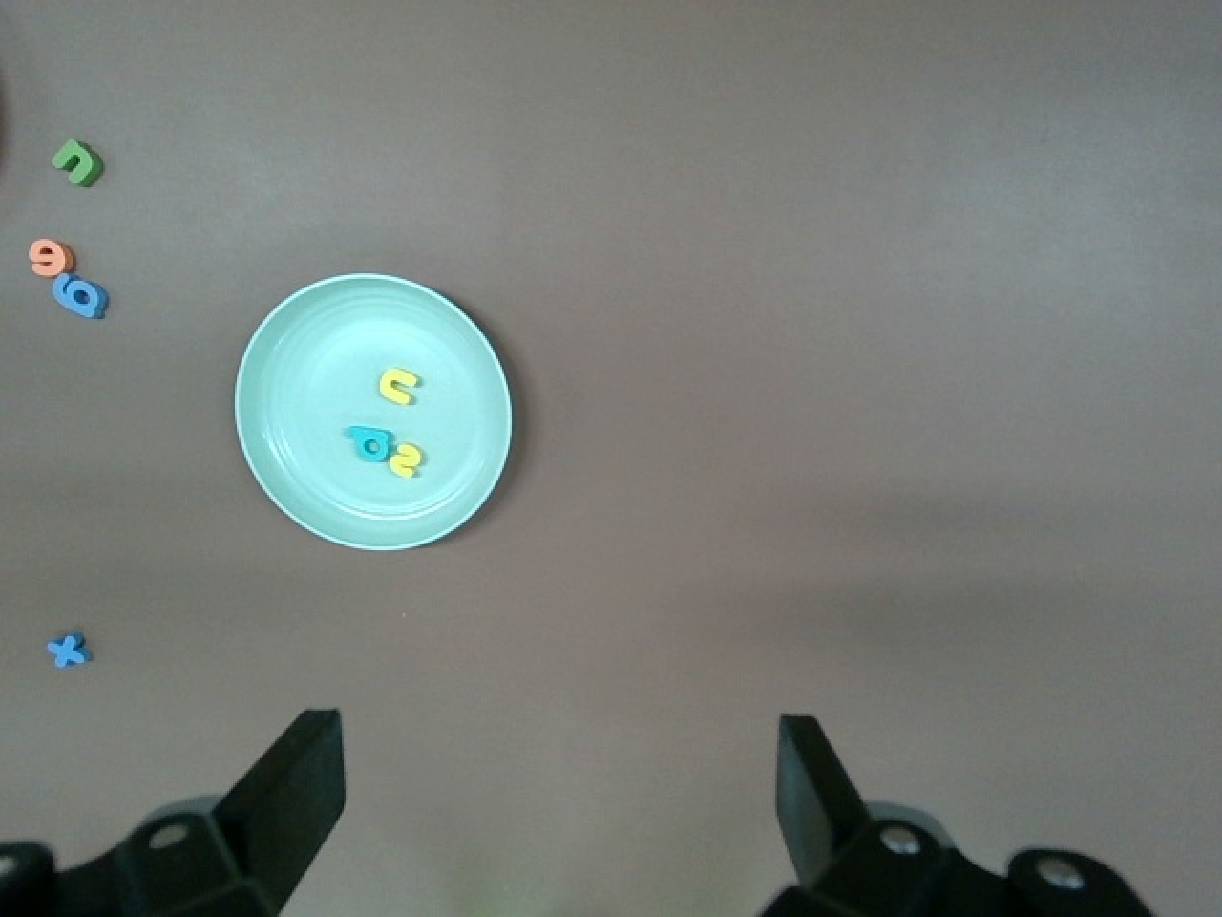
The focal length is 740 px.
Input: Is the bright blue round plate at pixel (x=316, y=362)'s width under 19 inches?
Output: yep
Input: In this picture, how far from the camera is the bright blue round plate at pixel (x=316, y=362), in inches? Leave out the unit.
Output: 21
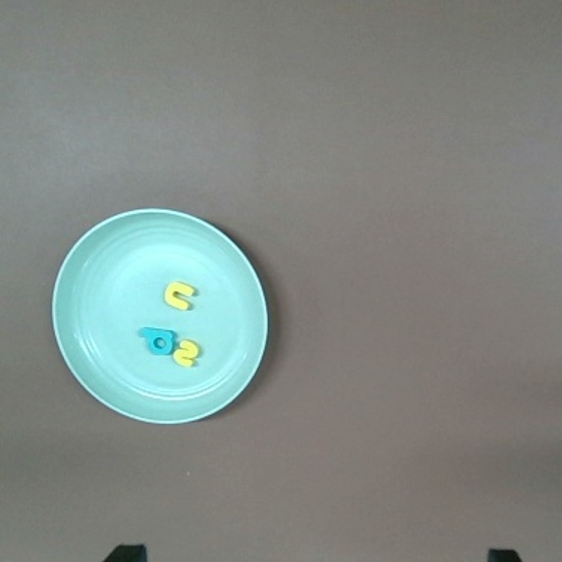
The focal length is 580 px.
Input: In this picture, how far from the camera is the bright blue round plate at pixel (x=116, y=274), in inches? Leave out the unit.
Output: 21
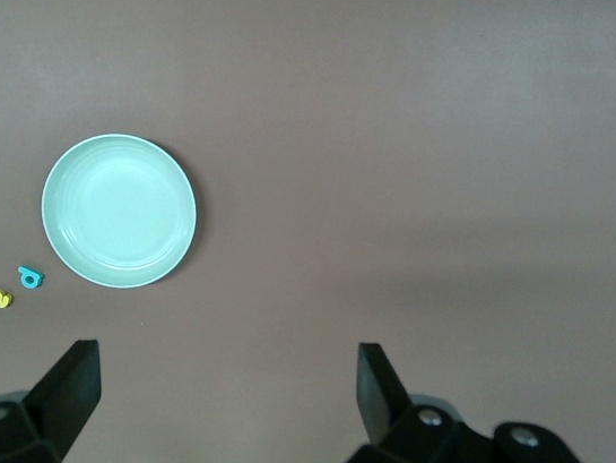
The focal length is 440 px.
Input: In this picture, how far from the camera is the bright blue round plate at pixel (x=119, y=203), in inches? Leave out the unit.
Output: 23
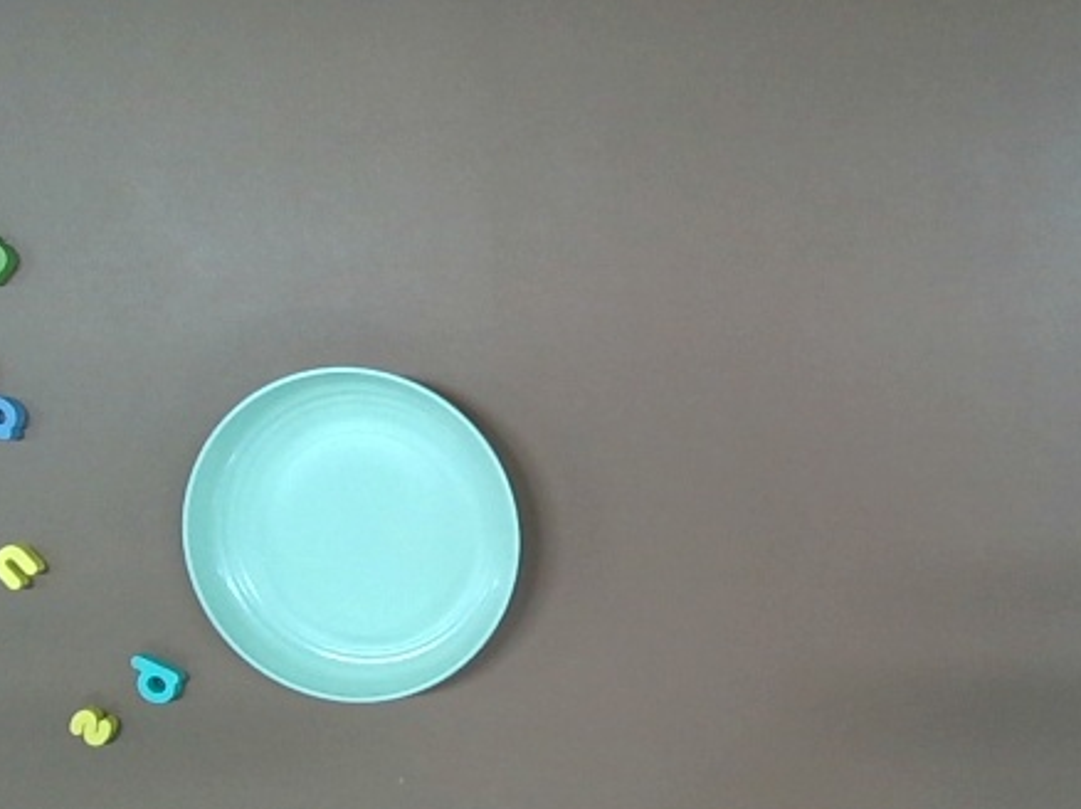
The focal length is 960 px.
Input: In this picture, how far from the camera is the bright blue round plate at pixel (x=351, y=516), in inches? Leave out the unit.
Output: 23
